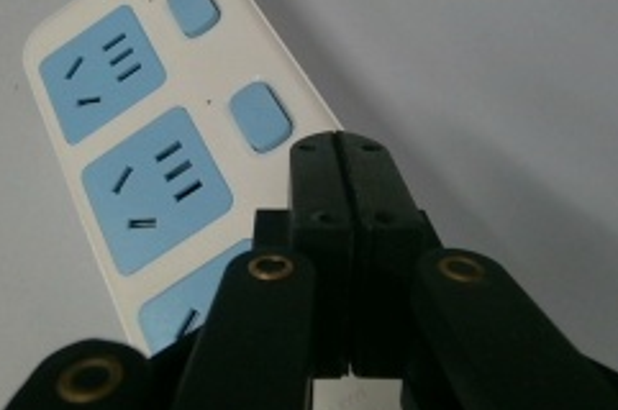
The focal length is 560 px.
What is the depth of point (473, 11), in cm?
16.3
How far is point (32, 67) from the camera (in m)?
0.17
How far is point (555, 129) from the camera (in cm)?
14.4
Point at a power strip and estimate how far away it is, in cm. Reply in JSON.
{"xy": [144, 124], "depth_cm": 14.9}
